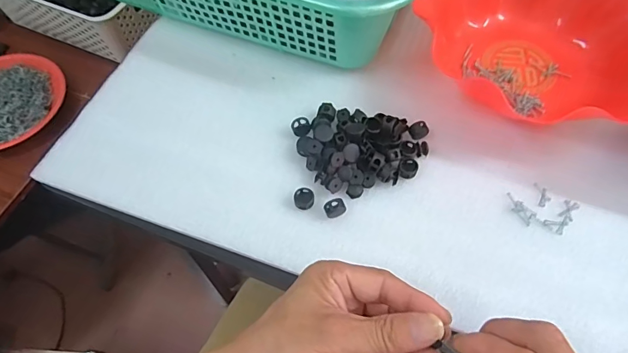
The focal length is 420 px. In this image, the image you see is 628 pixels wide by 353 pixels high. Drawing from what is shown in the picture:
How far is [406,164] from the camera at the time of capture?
36.7 centimetres

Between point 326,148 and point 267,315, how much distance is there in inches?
6.28

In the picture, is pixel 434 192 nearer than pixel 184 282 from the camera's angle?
Yes

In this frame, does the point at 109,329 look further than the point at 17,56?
Yes

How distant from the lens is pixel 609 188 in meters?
0.364

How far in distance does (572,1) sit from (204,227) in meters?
0.428

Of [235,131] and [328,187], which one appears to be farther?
[235,131]

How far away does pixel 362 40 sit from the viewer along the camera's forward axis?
39.2 centimetres

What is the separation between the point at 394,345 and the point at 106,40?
26.83 inches

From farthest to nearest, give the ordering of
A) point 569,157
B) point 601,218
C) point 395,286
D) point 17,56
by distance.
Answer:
point 17,56, point 569,157, point 601,218, point 395,286

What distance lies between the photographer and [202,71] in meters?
0.429

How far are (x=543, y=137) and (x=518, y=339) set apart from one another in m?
0.241

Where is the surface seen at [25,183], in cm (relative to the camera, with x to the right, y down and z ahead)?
(-42.3, 1.1, 61.6)

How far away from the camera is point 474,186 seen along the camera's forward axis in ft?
1.204

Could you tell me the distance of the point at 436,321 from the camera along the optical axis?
0.236 m

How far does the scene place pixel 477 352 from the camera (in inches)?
8.59

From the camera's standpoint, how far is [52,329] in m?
0.987

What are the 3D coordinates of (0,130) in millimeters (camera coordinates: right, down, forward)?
(-481, -71, 644)

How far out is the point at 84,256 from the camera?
3.328 feet

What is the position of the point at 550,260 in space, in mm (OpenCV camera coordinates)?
(187, 66, 332)

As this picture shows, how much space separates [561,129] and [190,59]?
0.372 meters

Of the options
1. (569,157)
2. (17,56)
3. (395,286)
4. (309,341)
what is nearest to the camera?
(309,341)

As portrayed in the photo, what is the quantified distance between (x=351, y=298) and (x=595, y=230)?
221 millimetres
